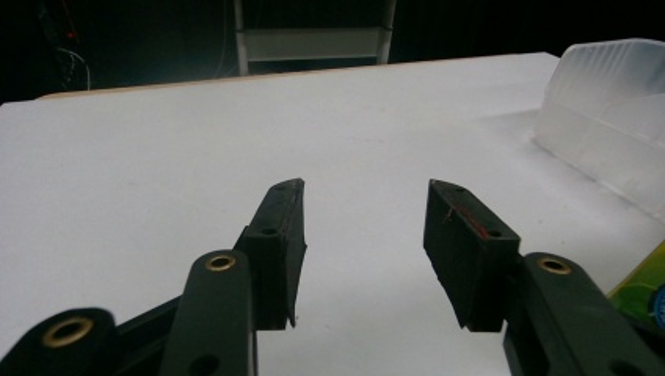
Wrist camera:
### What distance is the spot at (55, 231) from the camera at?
Roughly 0.222 m.

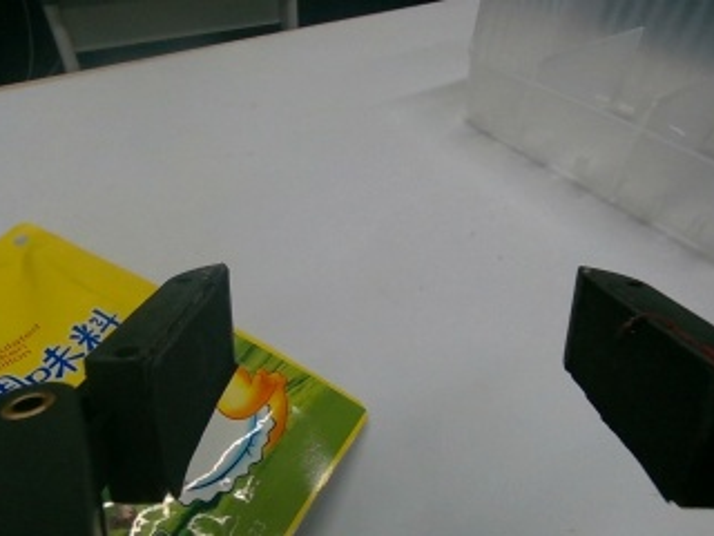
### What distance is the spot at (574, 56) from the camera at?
Roughly 0.329 m.

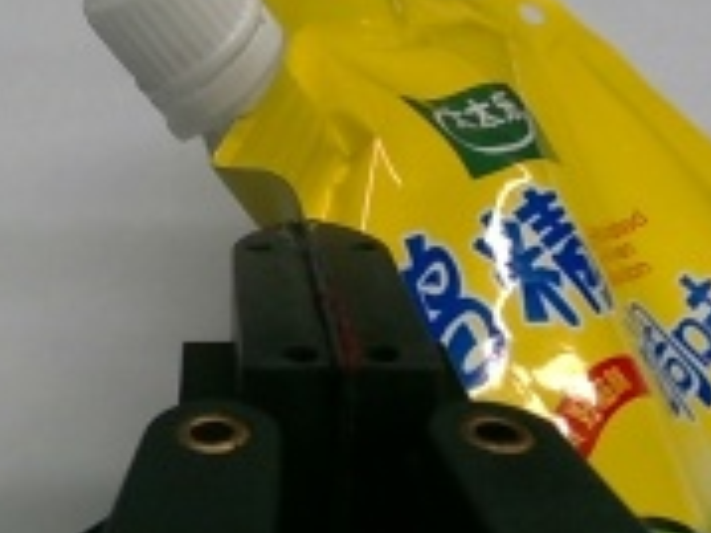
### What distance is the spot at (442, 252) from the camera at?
Roughly 0.117 m.

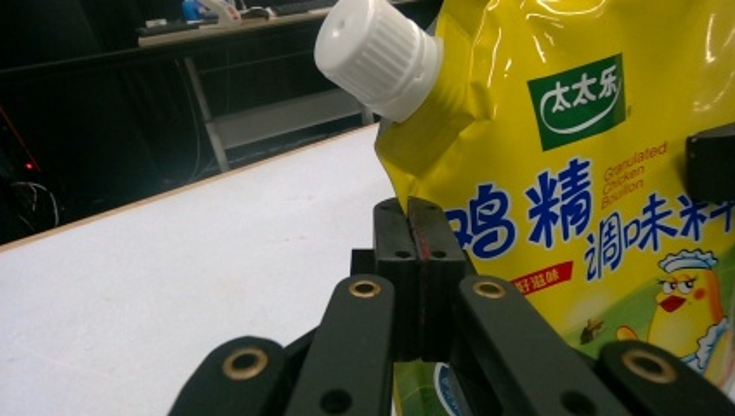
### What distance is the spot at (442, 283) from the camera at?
Roughly 0.078 m.

